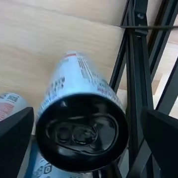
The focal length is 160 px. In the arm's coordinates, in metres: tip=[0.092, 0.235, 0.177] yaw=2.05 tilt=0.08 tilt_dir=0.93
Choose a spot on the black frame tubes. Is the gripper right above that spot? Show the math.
Black frame tubes: pixel (134, 89)
Where the gripper would land: (89, 116)
Offset right in the image ~ 0.060 m
Offset up in the image ~ -0.013 m, after correcting for the viewing angle (in raw pixels, the point is above the landing spot)
Image right, in the arm's axes = (cos(yaw), sin(yaw)) = (cos(2.05), sin(2.05)) = (-0.461, 0.887)
Image up, in the arm's axes = (-sin(yaw), cos(yaw)) = (-0.887, -0.461)
Move = offset right * image right + offset up * image up = 0.060 * (-0.461, 0.887) + (-0.013) * (-0.887, -0.461) = (-0.016, 0.059) m
New position = tip + move = (0.092, 0.235) + (-0.016, 0.059) = (0.076, 0.294) m
Distance to move = sqrt((-0.016)**2 + 0.059**2) = 0.061 m
Lined up (within 0.02 m)? 0.061 >= 0.02, so no
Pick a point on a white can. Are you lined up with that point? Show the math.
White can: pixel (80, 123)
Where the gripper would land: (89, 116)
Offset right in the image ~ -0.007 m
Offset up in the image ~ 0.004 m
Image right, in the arm's axes = (cos(yaw), sin(yaw)) = (cos(2.05), sin(2.05)) = (-0.461, 0.887)
Image up, in the arm's axes = (-sin(yaw), cos(yaw)) = (-0.887, -0.461)
Move = offset right * image right + offset up * image up = -0.007 * (-0.461, 0.887) + 0.004 * (-0.887, -0.461) = (0.000, -0.008) m
New position = tip + move = (0.092, 0.235) + (0.000, -0.008) = (0.092, 0.227) m
Distance to move = sqrt(0.000**2 + (-0.008)**2) = 0.008 m
Lined up (within 0.02 m)? 0.008 < 0.02, so yes
